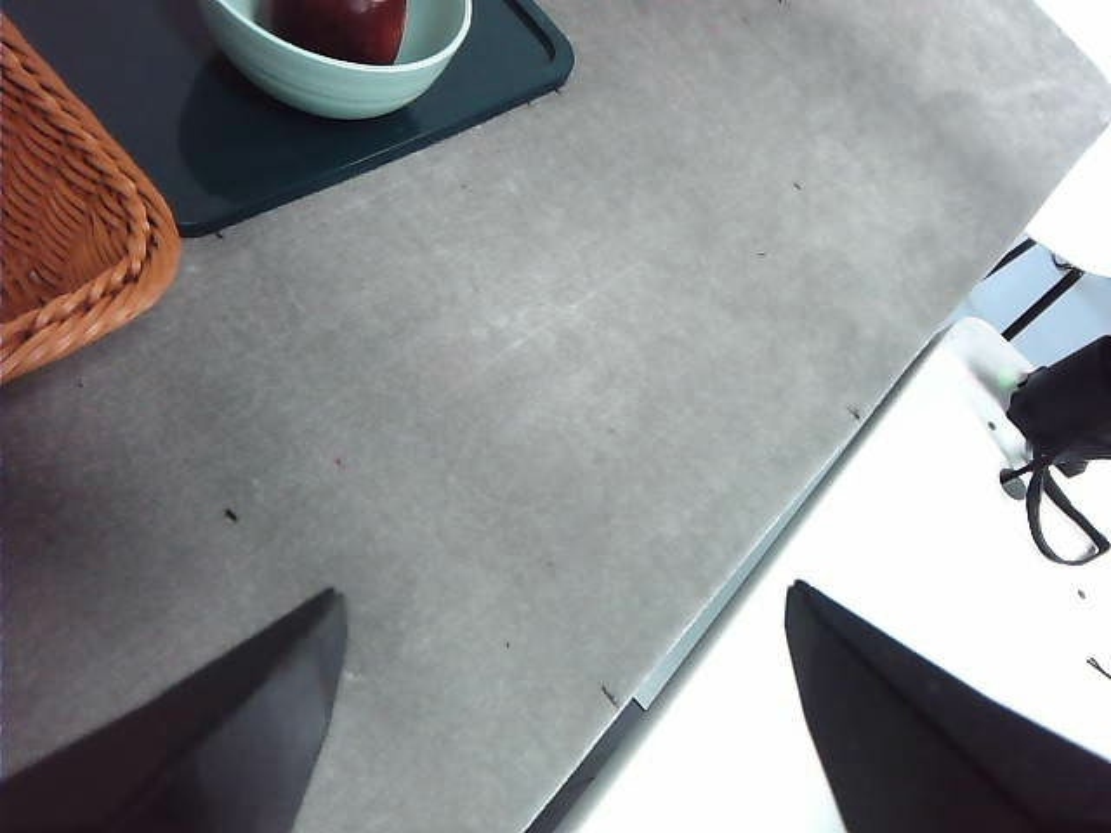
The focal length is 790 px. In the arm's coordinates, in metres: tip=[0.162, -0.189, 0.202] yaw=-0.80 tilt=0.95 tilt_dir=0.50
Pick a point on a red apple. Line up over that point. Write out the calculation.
Red apple: at (349, 30)
Spot straight below the gripper: (386, 765)
Gap right in the image ~ -0.060 m
Gap up in the image ~ 0.286 m
Image right, in the arm's axes = (cos(yaw), sin(yaw)) = (cos(-0.80), sin(-0.80)) = (0.697, -0.717)
Image up, in the arm's axes = (-sin(yaw), cos(yaw)) = (0.717, 0.697)
Move = gap right * image right + gap up * image up = -0.060 * (0.697, -0.717) + 0.286 * (0.717, 0.697) = (0.163, 0.242) m
New position = tip + move = (0.162, -0.189) + (0.163, 0.242) = (0.325, 0.053) m
Length of the move = sqrt(0.163**2 + 0.242**2) = 0.292 m
Lined up before moving (within 0.02 m)? 0.292 >= 0.02, so no
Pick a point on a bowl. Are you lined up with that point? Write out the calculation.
Bowl: at (322, 85)
Spot straight below the gripper: (386, 765)
Gap right in the image ~ -0.066 m
Gap up in the image ~ 0.251 m
Image right, in the arm's axes = (cos(yaw), sin(yaw)) = (cos(-0.80), sin(-0.80)) = (0.697, -0.717)
Image up, in the arm's axes = (-sin(yaw), cos(yaw)) = (0.717, 0.697)
Move = gap right * image right + gap up * image up = -0.066 * (0.697, -0.717) + 0.251 * (0.717, 0.697) = (0.134, 0.222) m
New position = tip + move = (0.162, -0.189) + (0.134, 0.222) = (0.296, 0.033) m
Length of the move = sqrt(0.134**2 + 0.222**2) = 0.259 m
Lined up (within 0.02 m)? 0.259 >= 0.02, so no
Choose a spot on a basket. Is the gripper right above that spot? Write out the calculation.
Basket: at (91, 243)
Spot straight below the gripper: (386, 765)
Gap right in the image ~ -0.124 m
Gap up in the image ~ 0.148 m
Image right, in the arm's axes = (cos(yaw), sin(yaw)) = (cos(-0.80), sin(-0.80)) = (0.697, -0.717)
Image up, in the arm's axes = (-sin(yaw), cos(yaw)) = (0.717, 0.697)
Move = gap right * image right + gap up * image up = -0.124 * (0.697, -0.717) + 0.148 * (0.717, 0.697) = (0.020, 0.192) m
New position = tip + move = (0.162, -0.189) + (0.020, 0.192) = (0.182, 0.003) m
Length of the move = sqrt(0.020**2 + 0.192**2) = 0.193 m
Lined up (within 0.02 m)? 0.193 >= 0.02, so no
